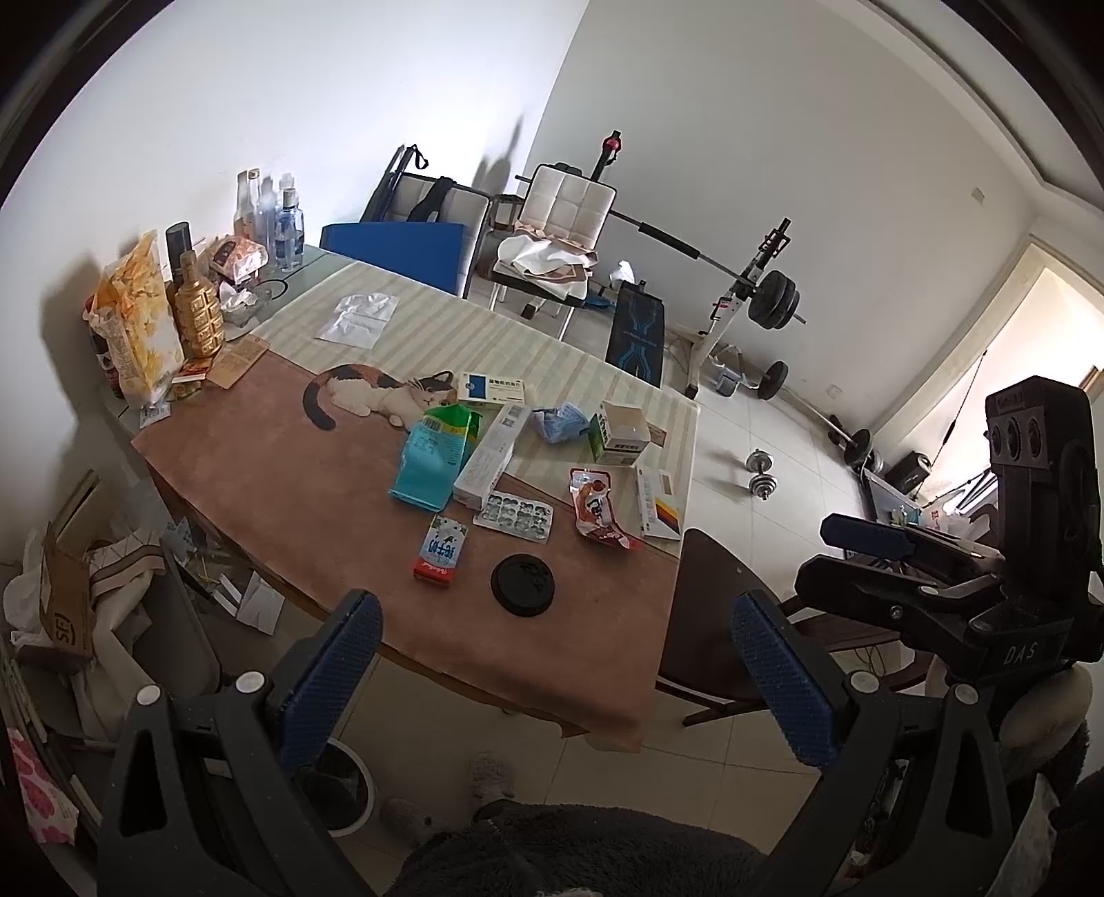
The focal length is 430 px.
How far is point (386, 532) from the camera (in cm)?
53.8
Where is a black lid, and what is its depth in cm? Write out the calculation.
Pixel: (523, 584)
Endpoints: (491, 585), (554, 585)
Apparent size = 554 - 491 = 63 px
Actual size ≈ 8.4 cm
Distance = focal length * actual size / apparent size = 430 * 8.4 / 63 = 57.3 cm
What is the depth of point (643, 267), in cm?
231.8
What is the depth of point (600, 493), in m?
0.682
